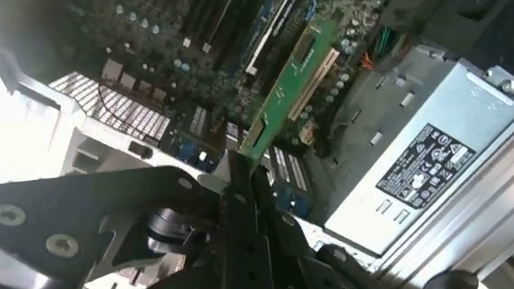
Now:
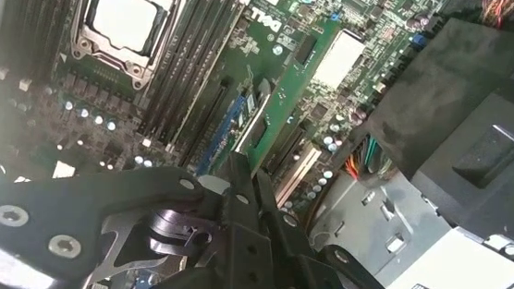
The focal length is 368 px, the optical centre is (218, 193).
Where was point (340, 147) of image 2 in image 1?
[356, 49]
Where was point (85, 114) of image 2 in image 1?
[133, 18]
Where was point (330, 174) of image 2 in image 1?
[347, 76]
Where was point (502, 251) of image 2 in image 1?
[500, 87]
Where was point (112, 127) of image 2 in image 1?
[156, 31]
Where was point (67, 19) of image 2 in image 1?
out of view
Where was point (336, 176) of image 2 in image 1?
[352, 80]
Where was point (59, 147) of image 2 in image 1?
[108, 50]
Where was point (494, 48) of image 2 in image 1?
out of view
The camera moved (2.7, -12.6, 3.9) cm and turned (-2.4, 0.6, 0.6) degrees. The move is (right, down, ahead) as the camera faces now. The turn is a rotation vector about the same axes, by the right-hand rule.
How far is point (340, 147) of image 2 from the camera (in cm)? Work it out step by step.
Match in image 1: (356, 49)
Lens distortion: small
Corrected for the turn = (356, 49) rotated by (2.4, -0.6, -0.6) degrees = (352, 30)
Disparity in y = 30 - 147 = -117 px
Pixels from centre = 30 - 193 = -163 px
Depth = (focal length * move down - pixels from centre * move ahead) / disparity = (368 * (-12.6) - (-163) * 3.9) / (-117) = (-4636.8 - (-635.7)) / (-117) = -4001.1 / (-117) = 34.2 cm
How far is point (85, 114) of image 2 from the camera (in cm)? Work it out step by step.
Match in image 1: (133, 18)
Lens distortion: small
Corrected for the turn = (133, 18) rotated by (2.4, -0.6, -0.6) degrees = (125, -1)
Disparity in y = -1 - 114 = -115 px
Pixels from centre = -1 - 193 = -194 px
Depth = (focal length * move down - pixels from centre * move ahead) / disparity = (368 * (-12.6) - (-194) * 3.9) / (-115) = (-4636.8 - (-756.6)) / (-115) = -3880.2 / (-115) = 33.7 cm
